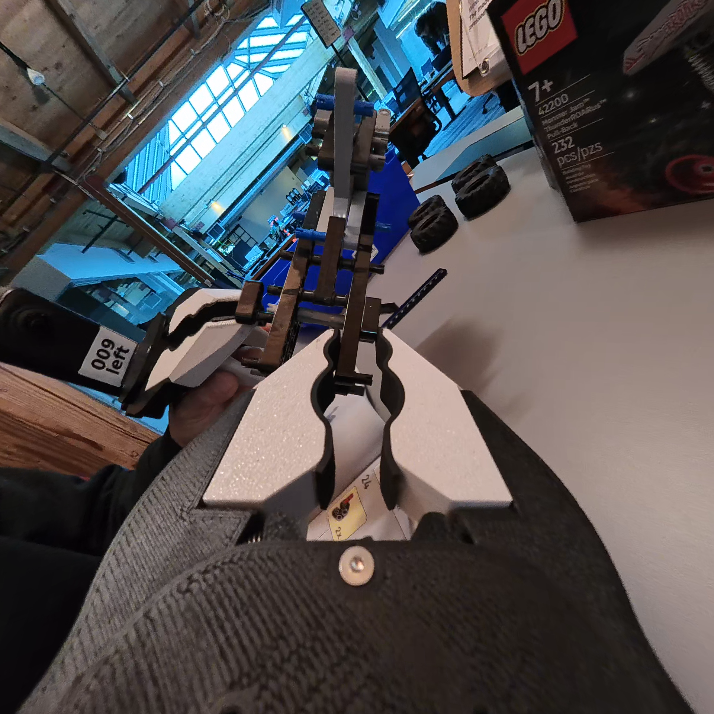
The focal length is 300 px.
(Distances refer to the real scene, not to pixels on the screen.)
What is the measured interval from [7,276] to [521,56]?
6001mm

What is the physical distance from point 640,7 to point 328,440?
213 mm

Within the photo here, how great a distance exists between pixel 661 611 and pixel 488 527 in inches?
3.04

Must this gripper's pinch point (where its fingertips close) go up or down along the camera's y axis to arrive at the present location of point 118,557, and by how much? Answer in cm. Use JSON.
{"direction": "down", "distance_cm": 5.1}

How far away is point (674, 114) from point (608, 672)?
0.724ft

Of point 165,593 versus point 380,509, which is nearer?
point 165,593

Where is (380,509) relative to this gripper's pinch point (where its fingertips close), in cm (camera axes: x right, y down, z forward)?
(1.3, 10.1, 1.8)

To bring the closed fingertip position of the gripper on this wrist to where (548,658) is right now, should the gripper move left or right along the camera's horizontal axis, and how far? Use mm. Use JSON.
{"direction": "right", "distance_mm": 26}

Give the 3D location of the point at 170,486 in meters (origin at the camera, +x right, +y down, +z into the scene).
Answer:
(-0.041, 0.028, 0.066)

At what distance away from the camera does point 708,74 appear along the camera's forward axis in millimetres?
126

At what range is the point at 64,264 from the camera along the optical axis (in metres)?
4.282

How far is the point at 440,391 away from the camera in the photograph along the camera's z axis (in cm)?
9.3

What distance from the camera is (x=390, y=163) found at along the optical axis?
1.457 feet

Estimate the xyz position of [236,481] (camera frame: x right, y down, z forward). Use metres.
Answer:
(-0.027, 0.028, 0.067)

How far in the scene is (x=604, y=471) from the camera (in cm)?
11.5

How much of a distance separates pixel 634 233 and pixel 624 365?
9.8cm

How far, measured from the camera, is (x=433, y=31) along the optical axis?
387.2 centimetres

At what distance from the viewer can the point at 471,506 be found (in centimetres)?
6.3

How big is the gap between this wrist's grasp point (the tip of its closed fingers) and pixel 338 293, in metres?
0.306

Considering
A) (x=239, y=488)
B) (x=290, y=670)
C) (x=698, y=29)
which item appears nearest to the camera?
(x=290, y=670)

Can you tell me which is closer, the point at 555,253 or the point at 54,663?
the point at 54,663

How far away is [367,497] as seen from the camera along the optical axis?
18.3 cm

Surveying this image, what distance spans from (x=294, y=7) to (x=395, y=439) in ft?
19.710

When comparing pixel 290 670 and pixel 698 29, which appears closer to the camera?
pixel 290 670

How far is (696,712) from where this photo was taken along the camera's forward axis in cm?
7.3

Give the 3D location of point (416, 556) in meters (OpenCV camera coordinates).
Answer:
(0.010, 0.034, 0.051)

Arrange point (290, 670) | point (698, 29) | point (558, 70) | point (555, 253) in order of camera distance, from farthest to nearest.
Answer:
point (555, 253) > point (558, 70) > point (698, 29) > point (290, 670)
